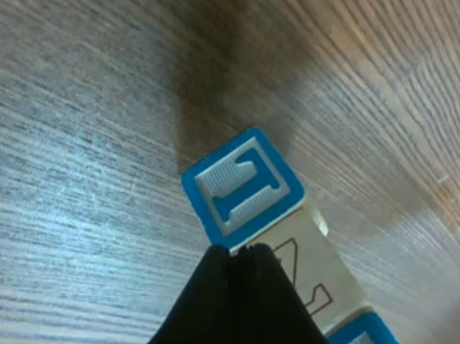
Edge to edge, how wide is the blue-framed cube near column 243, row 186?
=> Probably around 2.8 centimeters.
